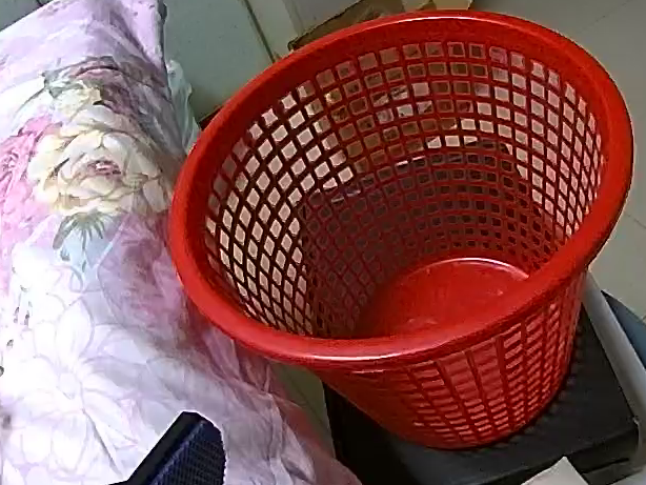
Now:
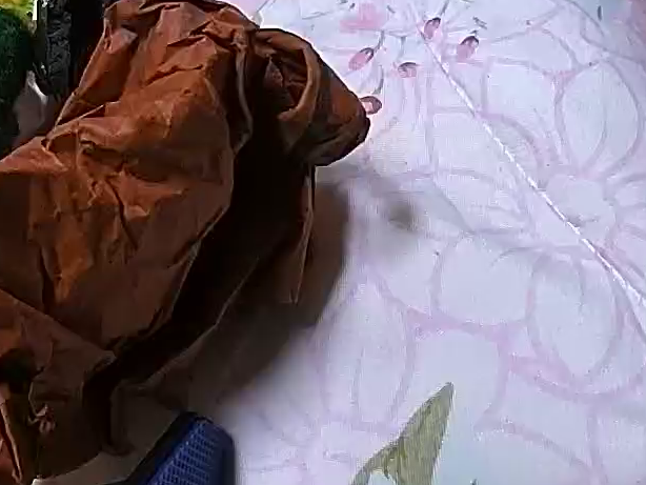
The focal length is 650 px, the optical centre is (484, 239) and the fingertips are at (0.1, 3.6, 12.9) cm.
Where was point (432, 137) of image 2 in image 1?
[18, 377]
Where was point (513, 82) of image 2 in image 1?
[41, 333]
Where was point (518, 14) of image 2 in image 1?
[43, 290]
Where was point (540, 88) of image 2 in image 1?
[50, 332]
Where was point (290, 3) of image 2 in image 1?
out of view
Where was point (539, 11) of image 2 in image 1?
[52, 282]
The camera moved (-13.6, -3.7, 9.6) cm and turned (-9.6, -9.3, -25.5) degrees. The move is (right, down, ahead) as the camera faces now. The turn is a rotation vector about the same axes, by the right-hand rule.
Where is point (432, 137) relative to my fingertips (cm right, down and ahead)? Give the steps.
Same point in image 1: (18, 377)
Lens distortion: too large to triangulate
Estimated depth ≈ 13.5 cm
Right of the camera = (x - centre x) × depth / focal length = (432 - 484) × 13.5 / 650 = -1.1 cm
Down from the camera = (y - centre y) × depth / focal length = (137 - 239) × 13.5 / 650 = -2.1 cm
From the fingertips = (right, down, depth) - fingertips = (-1.1, -2.1, 13.5) - (0.1, 3.6, 12.9) = (-1.2, -5.7, 0.6) cm
Between the fingers? no
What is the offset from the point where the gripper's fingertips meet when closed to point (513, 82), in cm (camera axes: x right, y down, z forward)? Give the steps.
Same point in image 1: (41, 333)
Lens distortion: too large to triangulate
Estimated depth ≈ 13.8 cm
Right of the camera = (x - centre x) × depth / focal length = (513 - 484) × 13.8 / 650 = 0.6 cm
Down from the camera = (y - centre y) × depth / focal length = (82 - 239) × 13.8 / 650 = -3.3 cm
From the fingertips = (right, down, depth) - fingertips = (0.6, -3.3, 13.8) - (0.1, 3.6, 12.9) = (0.5, -6.9, 0.9) cm
Between the fingers? no
